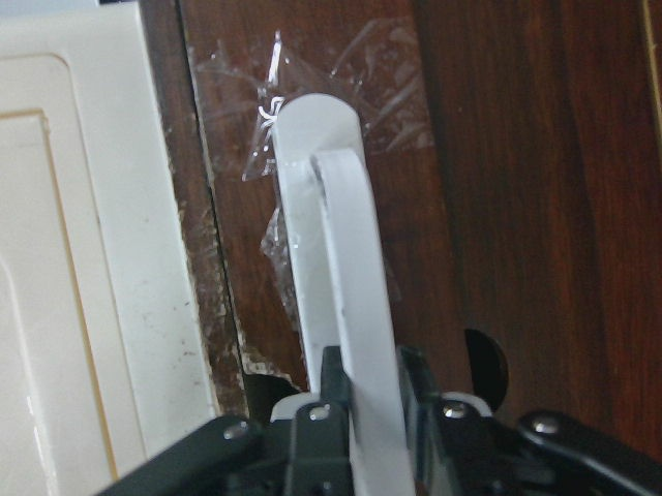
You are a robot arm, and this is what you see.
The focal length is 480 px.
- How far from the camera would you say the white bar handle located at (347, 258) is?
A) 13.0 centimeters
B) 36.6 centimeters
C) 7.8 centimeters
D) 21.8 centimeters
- A
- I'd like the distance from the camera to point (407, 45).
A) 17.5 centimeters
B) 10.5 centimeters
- A
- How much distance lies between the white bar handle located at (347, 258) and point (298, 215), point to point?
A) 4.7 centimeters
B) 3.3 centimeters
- B
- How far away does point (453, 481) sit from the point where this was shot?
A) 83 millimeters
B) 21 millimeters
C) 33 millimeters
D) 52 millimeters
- A
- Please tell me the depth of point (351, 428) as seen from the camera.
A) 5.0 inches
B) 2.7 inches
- A
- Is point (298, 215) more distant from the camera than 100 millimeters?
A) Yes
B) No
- A
